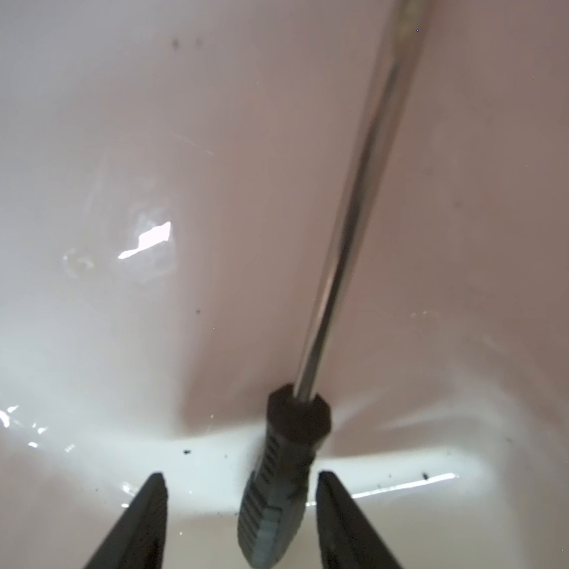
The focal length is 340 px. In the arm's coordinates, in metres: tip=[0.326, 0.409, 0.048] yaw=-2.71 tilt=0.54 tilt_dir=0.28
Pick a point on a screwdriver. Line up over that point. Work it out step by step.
Screwdriver: at (287, 445)
Going straight down, the gripper lands at: (261, 475)
Error right in the image ≈ 0.007 m
Error up in the image ≈ 0.015 m
Image right, in the arm's axes = (cos(yaw), sin(yaw)) = (cos(-2.71), sin(-2.71)) = (-0.908, -0.418)
Image up, in the arm's axes = (-sin(yaw), cos(yaw)) = (0.418, -0.908)
Move = error right * image right + error up * image up = 0.007 * (-0.908, -0.418) + 0.015 * (0.418, -0.908) = (0.000, -0.017) m
Goal = tip + move = (0.326, 0.409) + (0.000, -0.017) = (0.326, 0.392) m
Distance to move = sqrt(0.000^2 + (-0.017)^2) = 0.017 m
Lined up before moving (within 0.02 m)? 0.017 < 0.02, so yes
